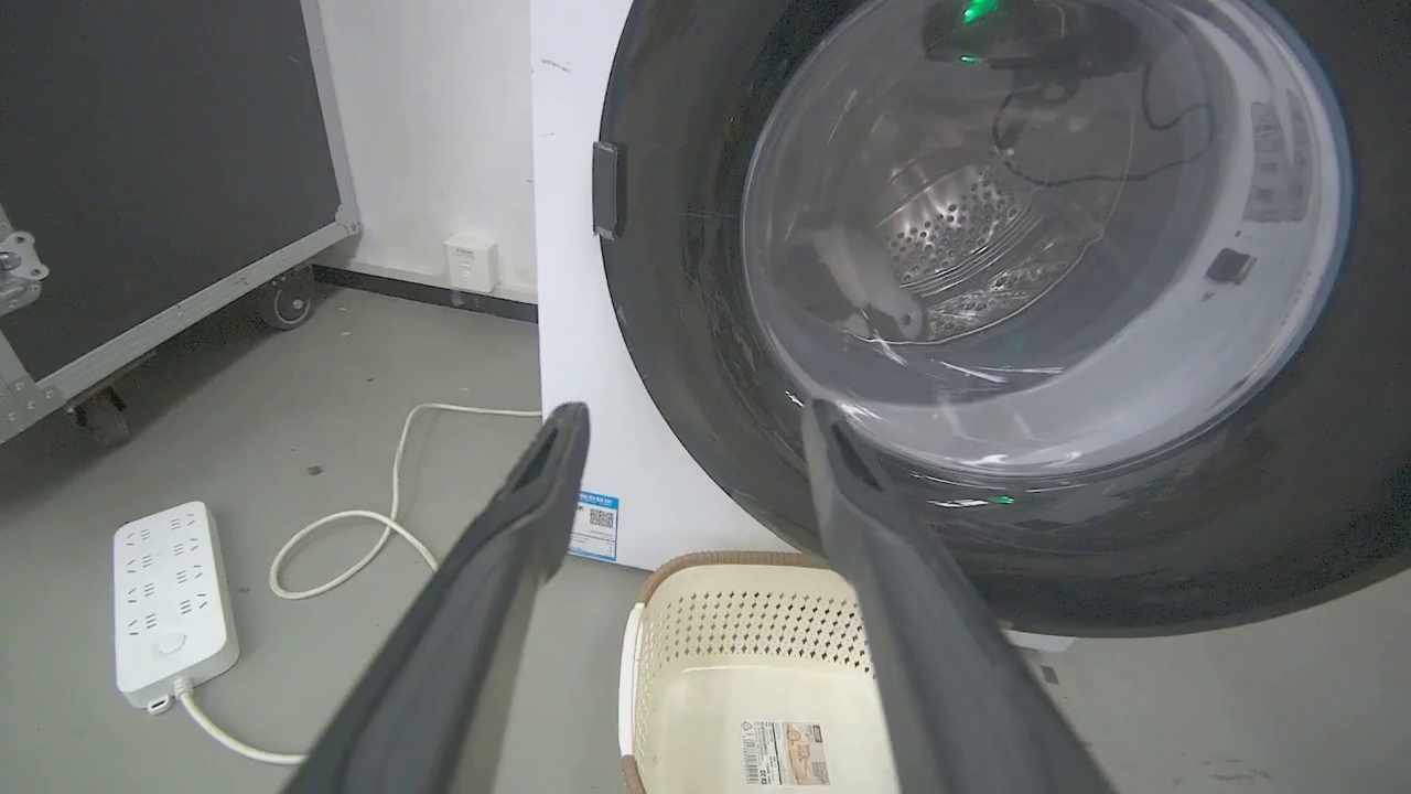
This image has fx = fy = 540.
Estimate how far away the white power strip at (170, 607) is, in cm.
51.2
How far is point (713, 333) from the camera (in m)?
0.417
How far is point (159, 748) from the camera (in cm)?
46.0
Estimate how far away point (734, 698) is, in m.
0.552
